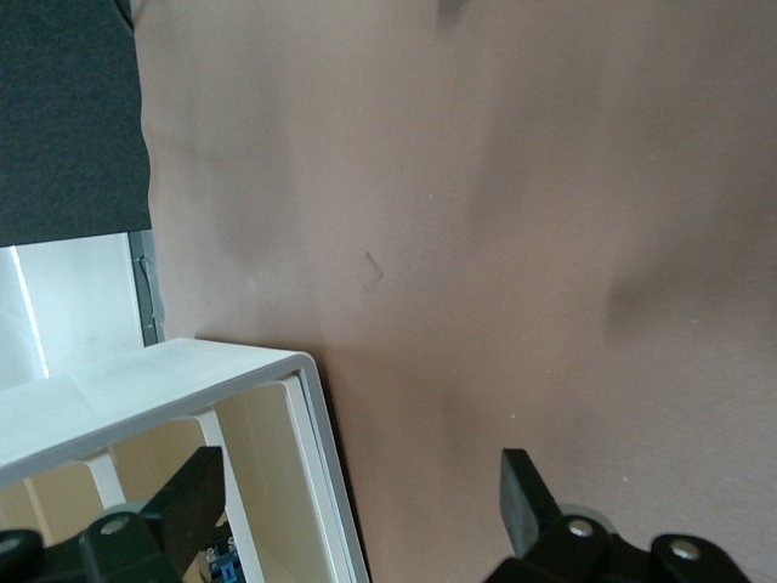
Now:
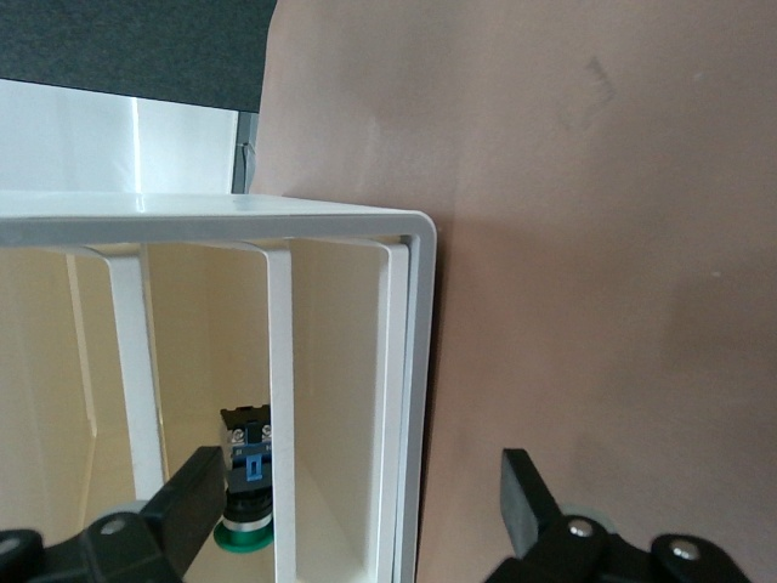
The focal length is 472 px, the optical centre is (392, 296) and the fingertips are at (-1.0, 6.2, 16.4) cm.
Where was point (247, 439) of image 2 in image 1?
[217, 553]
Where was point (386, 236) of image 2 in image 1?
[281, 375]
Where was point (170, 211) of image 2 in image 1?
[124, 413]
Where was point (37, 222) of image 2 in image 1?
[36, 458]
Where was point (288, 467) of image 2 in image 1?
[254, 564]
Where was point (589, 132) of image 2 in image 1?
[378, 294]
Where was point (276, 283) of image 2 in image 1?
[209, 434]
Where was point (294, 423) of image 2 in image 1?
[250, 527]
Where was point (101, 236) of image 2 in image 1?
[85, 449]
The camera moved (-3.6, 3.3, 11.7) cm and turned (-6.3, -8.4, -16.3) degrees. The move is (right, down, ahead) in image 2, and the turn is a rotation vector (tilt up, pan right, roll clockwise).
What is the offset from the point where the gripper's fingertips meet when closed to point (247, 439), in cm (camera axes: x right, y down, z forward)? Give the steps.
In image 1: (217, 553)
Lens distortion: small
With the camera's turn undone = (217, 553) rotated by (6.3, 8.4, 16.3) degrees = (246, 436)
Shift in y = 436 - 439 = -3 px, too small to triangulate
Estimated depth ≈ 27.7 cm
Right of the camera = (x - centre x) · depth / focal length = (247 - 392) · 27.7 / 472 = -8.5 cm
Down from the camera = (y - centre y) · depth / focal length = (439 - 296) · 27.7 / 472 = 8.4 cm
Offset = (right, down, depth) - fingertips = (-8.5, 8.4, 27.7) - (-1.0, 6.2, 16.4) = (-7.5, 2.2, 11.3) cm
Between the fingers? no
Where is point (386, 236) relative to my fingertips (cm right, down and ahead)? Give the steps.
In image 1: (281, 375)
Lens distortion: small
With the camera's turn undone = (281, 375) rotated by (6.3, 8.4, 16.3) degrees = (342, 298)
Shift in y = 298 - 236 = 62 px
Pixels from centre = 298 - 296 = 2 px
Depth = (focal length · move down - pixels from centre · move ahead) / shift = (472 · 3.3 - 2 · 11.7) / 62 = (1557.6 - 23.4) / 62 = 1534.2 / 62 = 24.7 cm
Right of the camera = (x - centre x) · depth / focal length = (386 - 392) · 24.7 / 472 = -0.3 cm
Down from the camera = (y - centre y) · depth / focal length = (236 - 296) · 24.7 / 472 = -3.1 cm
Offset = (right, down, depth) - fingertips = (-0.3, -3.1, 24.7) - (-1.0, 6.2, 16.4) = (0.7, -9.3, 8.3) cm
Between the fingers? no
